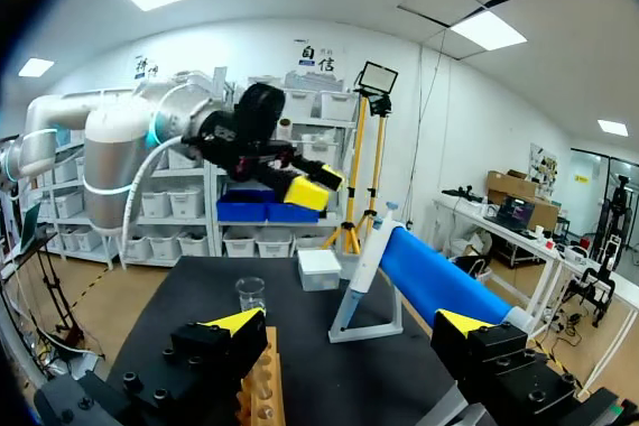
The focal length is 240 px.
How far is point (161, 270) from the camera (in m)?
1.742
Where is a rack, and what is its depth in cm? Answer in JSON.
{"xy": [262, 417], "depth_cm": 19.8}
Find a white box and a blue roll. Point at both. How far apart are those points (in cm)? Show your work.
White box: at (321, 268), depth ≈ 62.3 cm
Blue roll: at (442, 283), depth ≈ 23.1 cm
Gap across the image ≈ 18.2 cm
Depth gap = 62.3 − 23.1 = 39.2 cm
Total distance = √(gap across the image² + depth gap²) = √(18.2² + 39.2²) = 43.2 cm
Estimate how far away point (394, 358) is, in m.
0.416
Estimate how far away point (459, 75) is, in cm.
234.9
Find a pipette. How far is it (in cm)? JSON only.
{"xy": [366, 264], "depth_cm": 35.0}
